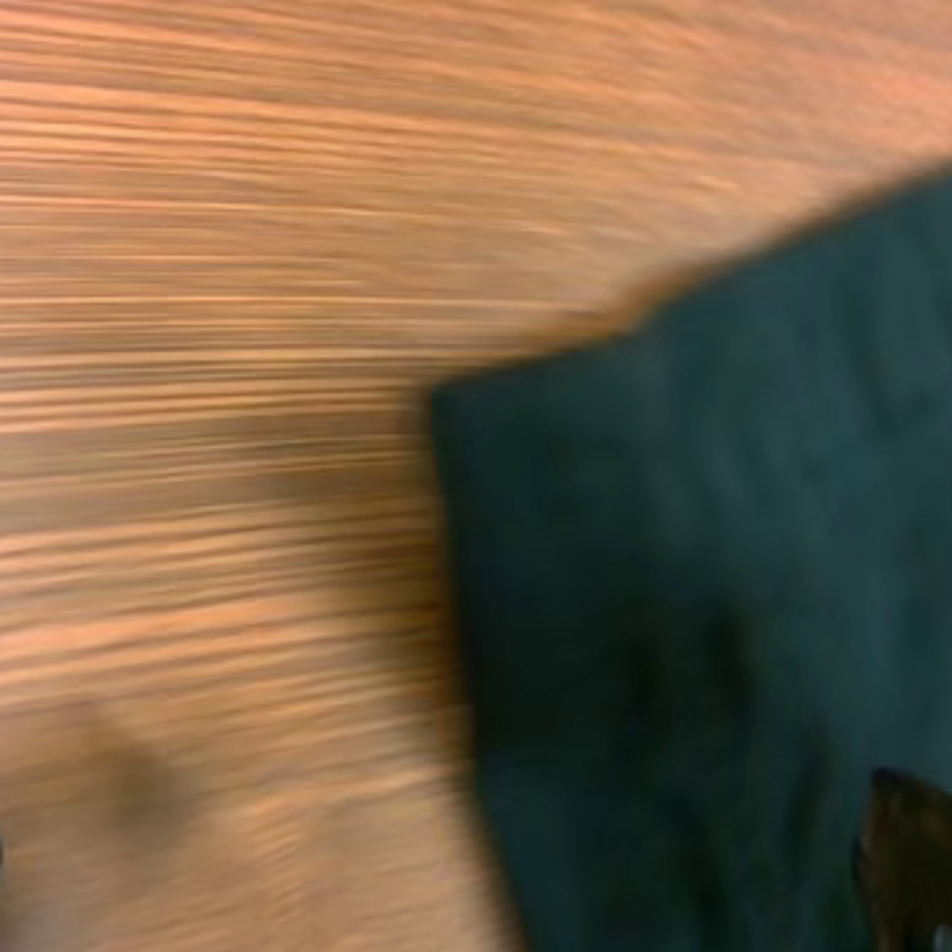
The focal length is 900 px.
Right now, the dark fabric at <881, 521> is 14.2 centimetres from the gripper tips.
